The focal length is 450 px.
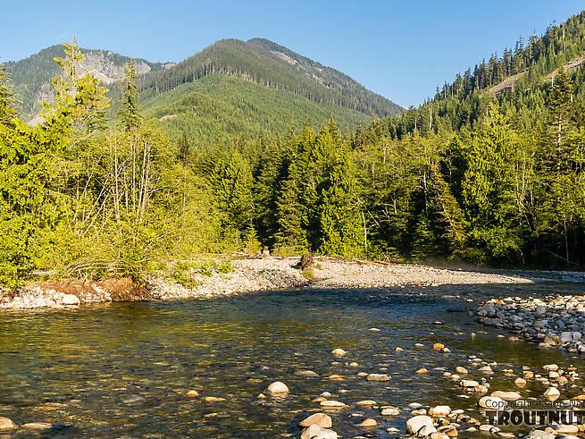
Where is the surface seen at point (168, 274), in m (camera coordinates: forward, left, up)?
(25.52, 7.05, -3.14)

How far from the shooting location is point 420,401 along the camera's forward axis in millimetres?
8989

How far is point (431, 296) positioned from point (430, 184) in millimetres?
32202

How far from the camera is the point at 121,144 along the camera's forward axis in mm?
34874

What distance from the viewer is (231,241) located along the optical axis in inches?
2738

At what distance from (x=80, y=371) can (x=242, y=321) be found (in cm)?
819

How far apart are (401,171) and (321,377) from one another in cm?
5413

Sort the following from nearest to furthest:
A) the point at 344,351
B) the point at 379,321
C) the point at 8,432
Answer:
the point at 8,432, the point at 344,351, the point at 379,321

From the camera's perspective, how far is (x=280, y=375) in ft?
35.8

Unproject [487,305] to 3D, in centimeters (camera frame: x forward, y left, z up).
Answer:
(2175, -931, -410)

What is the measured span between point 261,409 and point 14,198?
67.6ft

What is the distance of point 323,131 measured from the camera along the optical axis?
6386 cm

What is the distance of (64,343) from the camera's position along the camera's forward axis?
45.2 feet

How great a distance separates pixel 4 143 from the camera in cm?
2365

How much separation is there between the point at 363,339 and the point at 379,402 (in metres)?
6.22

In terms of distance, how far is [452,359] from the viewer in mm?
12309

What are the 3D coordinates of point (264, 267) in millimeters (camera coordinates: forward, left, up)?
(37623, 2313, -4022)

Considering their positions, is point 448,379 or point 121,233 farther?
point 121,233

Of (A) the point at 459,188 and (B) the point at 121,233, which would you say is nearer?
(B) the point at 121,233

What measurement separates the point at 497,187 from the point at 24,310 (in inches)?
1816

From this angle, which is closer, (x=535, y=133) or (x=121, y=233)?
(x=121, y=233)

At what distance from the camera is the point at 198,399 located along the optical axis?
29.9 feet

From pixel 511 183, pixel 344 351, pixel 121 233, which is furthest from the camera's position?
pixel 511 183
